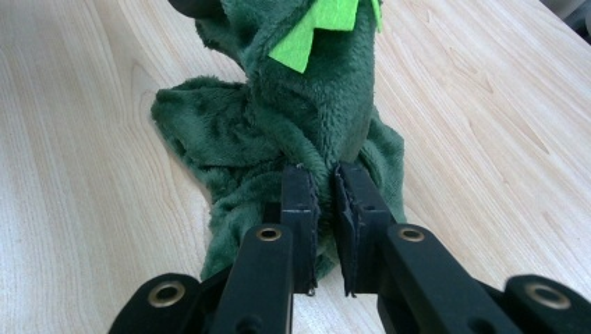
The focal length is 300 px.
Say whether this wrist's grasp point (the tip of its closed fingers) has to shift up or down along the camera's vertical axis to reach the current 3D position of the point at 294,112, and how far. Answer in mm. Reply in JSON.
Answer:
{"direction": "up", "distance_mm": 24}

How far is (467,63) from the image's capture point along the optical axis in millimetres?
298

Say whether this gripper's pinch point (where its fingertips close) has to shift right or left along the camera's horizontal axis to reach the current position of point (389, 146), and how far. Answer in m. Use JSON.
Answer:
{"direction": "right", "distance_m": 0.048}

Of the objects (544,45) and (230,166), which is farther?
(544,45)

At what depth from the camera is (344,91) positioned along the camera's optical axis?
0.09m

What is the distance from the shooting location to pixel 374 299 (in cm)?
18.2

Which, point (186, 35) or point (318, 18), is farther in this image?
point (186, 35)

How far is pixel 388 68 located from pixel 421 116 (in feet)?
0.18

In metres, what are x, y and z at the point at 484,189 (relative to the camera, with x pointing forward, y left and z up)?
(0.234, -0.147, -0.018)

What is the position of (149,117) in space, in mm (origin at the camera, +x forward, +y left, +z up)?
(208, 100, 34)

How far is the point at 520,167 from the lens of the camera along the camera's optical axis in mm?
250

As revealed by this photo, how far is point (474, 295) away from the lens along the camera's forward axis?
0.05m

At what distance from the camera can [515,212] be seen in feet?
0.75

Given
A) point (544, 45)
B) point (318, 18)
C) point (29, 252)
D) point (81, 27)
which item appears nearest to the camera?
point (318, 18)

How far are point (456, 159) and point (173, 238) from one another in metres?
0.22

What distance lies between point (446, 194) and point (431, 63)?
136 millimetres

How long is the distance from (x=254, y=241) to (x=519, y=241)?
234 millimetres

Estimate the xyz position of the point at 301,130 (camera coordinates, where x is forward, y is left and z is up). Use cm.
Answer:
(9.6, -0.2, 1.2)

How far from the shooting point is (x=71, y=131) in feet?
0.64

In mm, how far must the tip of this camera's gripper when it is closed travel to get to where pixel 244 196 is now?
69

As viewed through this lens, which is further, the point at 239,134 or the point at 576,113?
the point at 576,113

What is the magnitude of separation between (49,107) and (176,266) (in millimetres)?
137

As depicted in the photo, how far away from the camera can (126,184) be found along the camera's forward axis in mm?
186

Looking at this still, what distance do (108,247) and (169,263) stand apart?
35 millimetres

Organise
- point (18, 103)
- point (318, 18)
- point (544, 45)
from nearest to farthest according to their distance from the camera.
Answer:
point (318, 18), point (18, 103), point (544, 45)

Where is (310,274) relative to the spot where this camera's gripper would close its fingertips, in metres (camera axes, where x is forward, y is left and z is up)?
(-0.037, 0.005, -0.020)

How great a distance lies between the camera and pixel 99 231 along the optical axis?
0.17m
